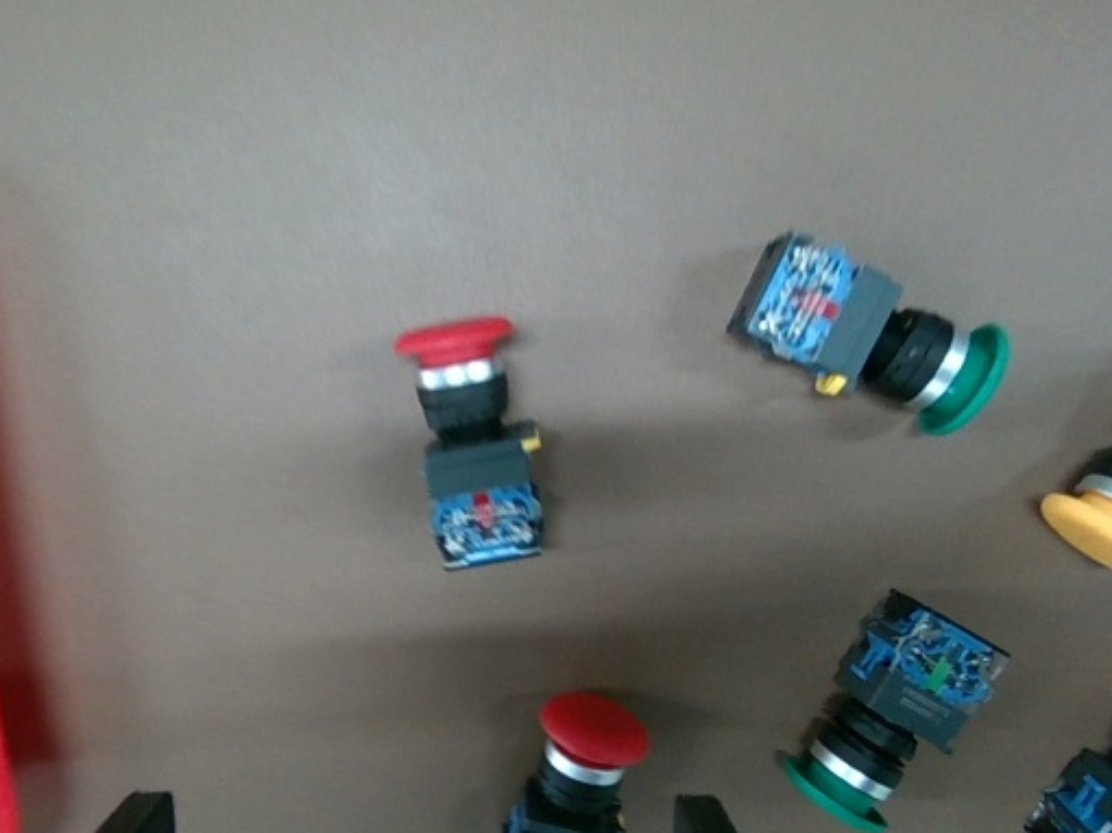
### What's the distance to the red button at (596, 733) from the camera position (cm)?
30.0

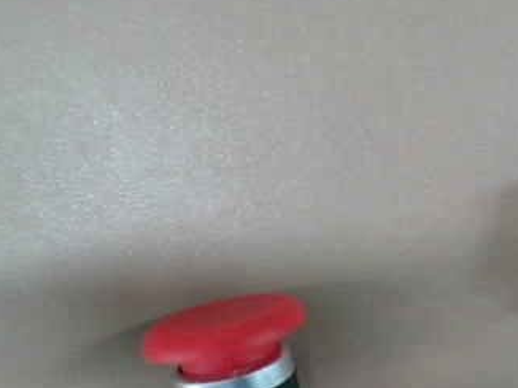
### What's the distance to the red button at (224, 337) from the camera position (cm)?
13.7

